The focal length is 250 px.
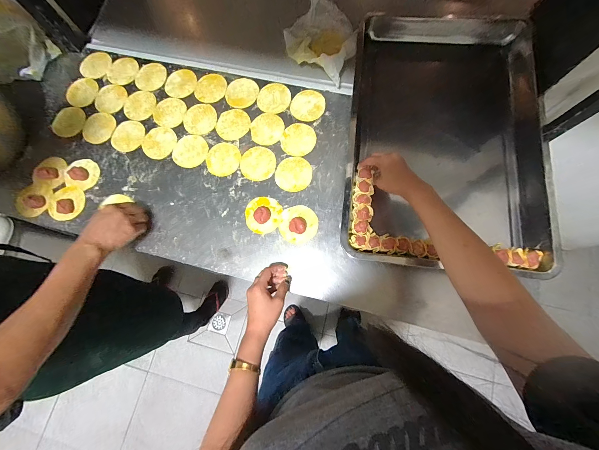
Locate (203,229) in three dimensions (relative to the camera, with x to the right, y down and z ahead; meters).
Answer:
(-0.210, 0.011, 0.556)

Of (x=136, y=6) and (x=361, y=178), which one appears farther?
(x=136, y=6)

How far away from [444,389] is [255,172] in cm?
50.5

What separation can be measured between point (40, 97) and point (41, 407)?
4.778 ft

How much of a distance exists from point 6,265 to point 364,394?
731 millimetres

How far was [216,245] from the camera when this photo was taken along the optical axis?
546mm

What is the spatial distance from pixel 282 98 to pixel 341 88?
0.482ft

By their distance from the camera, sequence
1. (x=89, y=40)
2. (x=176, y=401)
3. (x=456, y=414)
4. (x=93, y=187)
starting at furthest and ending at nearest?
(x=176, y=401)
(x=89, y=40)
(x=93, y=187)
(x=456, y=414)

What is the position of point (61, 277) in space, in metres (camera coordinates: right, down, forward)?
(-0.382, 0.085, 0.406)

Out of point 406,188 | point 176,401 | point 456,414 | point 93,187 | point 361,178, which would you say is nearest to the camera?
point 456,414

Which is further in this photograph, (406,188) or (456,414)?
(406,188)

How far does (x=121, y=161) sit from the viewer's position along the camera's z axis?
60.5 cm

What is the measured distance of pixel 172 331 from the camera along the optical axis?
0.917 m

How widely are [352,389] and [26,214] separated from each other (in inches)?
29.75

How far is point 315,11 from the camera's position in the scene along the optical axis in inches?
24.21

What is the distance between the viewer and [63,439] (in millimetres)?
1186

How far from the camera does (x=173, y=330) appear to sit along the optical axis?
92.2 cm

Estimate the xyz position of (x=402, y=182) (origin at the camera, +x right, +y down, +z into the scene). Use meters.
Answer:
(0.180, -0.074, 0.442)

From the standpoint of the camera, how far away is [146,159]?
601 millimetres

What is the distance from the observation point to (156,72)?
659 millimetres

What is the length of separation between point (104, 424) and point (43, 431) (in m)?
0.302

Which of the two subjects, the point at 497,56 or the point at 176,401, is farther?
the point at 176,401

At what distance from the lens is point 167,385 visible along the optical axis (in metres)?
1.254
